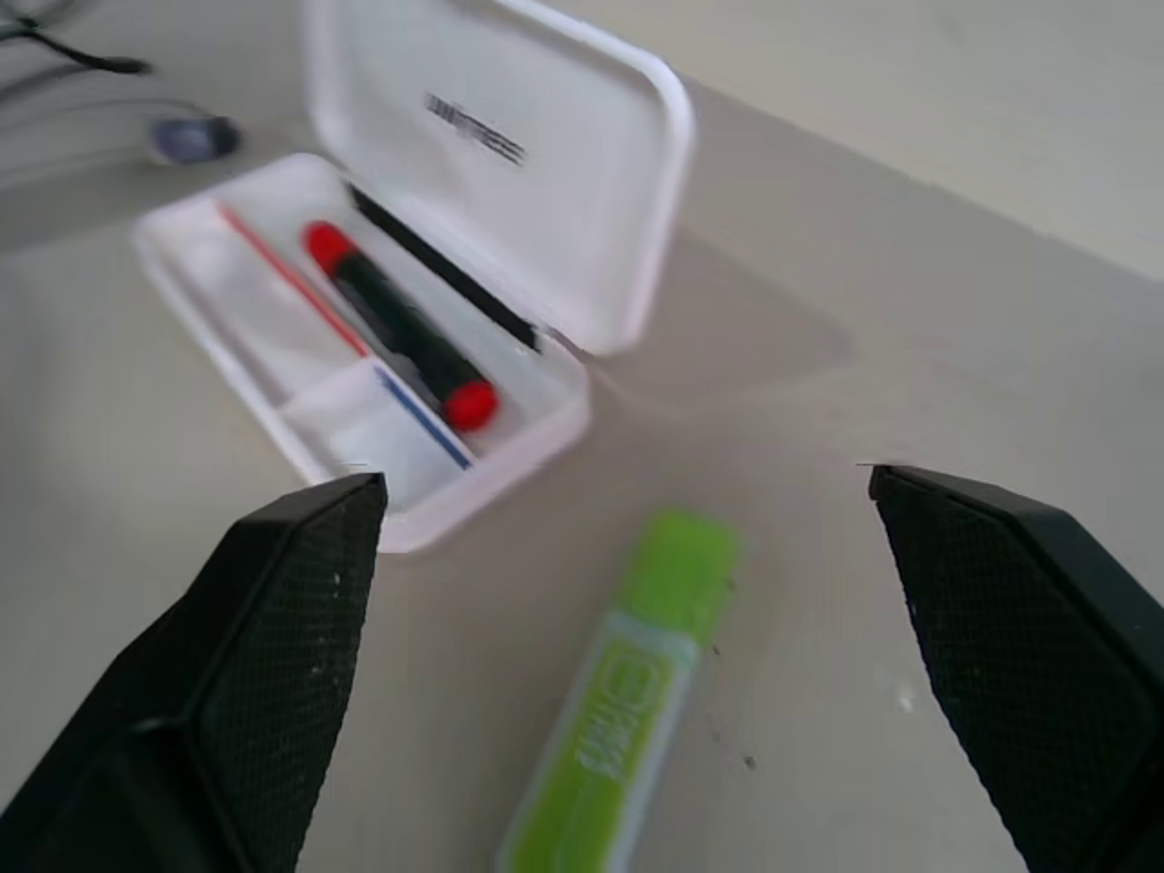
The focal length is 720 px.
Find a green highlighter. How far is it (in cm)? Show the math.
Location: (584, 804)
Opposite edges: (575, 684), (675, 727)
Span in the image = sqrt((675 - 575)^2 + (727 - 684)^2) = 109 px
Real span: about 2.5 cm
Depth = focal length * real span / span in the image = 720 * 2.5 / 109 = 16.5 cm
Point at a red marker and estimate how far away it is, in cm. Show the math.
Location: (466, 399)
Opposite edges: (381, 339), (417, 308)
Span in the image = sqrt((417 - 381)^2 + (339 - 308)^2) = 48 px
Real span: about 1.6 cm
Depth = focal length * real span / span in the image = 720 * 1.6 / 48 = 24.0 cm
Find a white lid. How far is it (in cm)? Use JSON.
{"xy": [519, 135], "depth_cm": 22.3}
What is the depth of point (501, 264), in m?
0.255
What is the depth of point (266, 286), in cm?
28.0
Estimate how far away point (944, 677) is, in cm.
8.2
